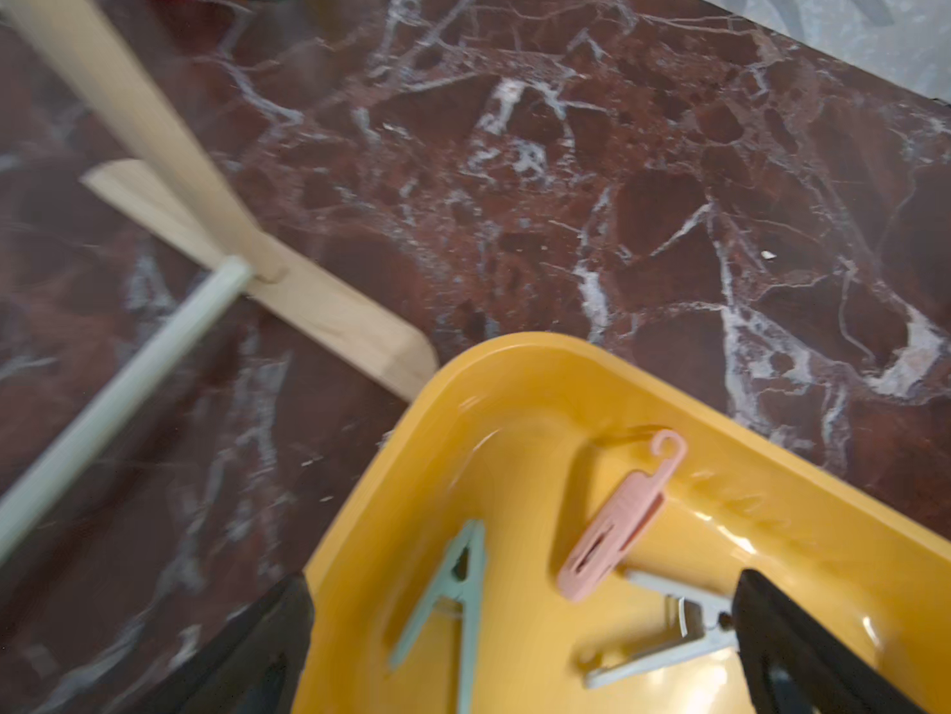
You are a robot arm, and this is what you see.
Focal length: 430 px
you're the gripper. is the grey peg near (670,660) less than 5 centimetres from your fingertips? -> no
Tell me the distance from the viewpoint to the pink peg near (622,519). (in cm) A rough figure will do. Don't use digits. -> eighteen centimetres
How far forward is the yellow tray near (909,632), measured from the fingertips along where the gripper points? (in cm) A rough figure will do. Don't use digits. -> five centimetres
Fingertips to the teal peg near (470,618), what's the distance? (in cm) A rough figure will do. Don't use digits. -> ten centimetres
